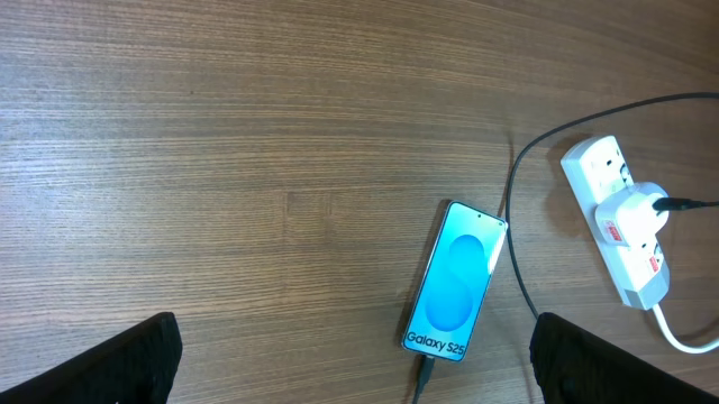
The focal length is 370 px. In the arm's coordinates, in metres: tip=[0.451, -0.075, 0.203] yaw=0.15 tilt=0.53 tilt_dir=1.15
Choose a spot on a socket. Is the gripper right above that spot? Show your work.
Socket: pixel (595, 167)
Going straight down, the gripper lands at: (279, 239)
Offset right in the picture ~ 0.318 m
Offset up in the picture ~ 0.067 m
Picture right, in the arm's axes = (cos(yaw), sin(yaw)) = (cos(0.15), sin(0.15)) = (0.989, 0.149)
Picture up, in the arm's axes = (-sin(yaw), cos(yaw)) = (-0.149, 0.989)
Move = offset right * picture right + offset up * picture up = 0.318 * (0.989, 0.149) + 0.067 * (-0.149, 0.989) = (0.305, 0.114) m
Target = tip + move = (0.451, -0.075) + (0.305, 0.114) = (0.756, 0.039) m
Length of the move = sqrt(0.305**2 + 0.114**2) = 0.326 m
Lined up (within 0.02 m)? 0.326 >= 0.02, so no
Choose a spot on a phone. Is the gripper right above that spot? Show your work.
Phone: pixel (470, 237)
Going straight down, the gripper lands at: (279, 239)
Offset right in the picture ~ 0.179 m
Offset up in the picture ~ -0.003 m
Picture right, in the arm's axes = (cos(yaw), sin(yaw)) = (cos(0.15), sin(0.15)) = (0.989, 0.149)
Picture up, in the arm's axes = (-sin(yaw), cos(yaw)) = (-0.149, 0.989)
Move = offset right * picture right + offset up * picture up = 0.179 * (0.989, 0.149) + (-0.003) * (-0.149, 0.989) = (0.177, 0.024) m
Target = tip + move = (0.451, -0.075) + (0.177, 0.024) = (0.628, -0.051) m
Length of the move = sqrt(0.177**2 + 0.024**2) = 0.179 m
Lined up (within 0.02 m)? 0.179 >= 0.02, so no
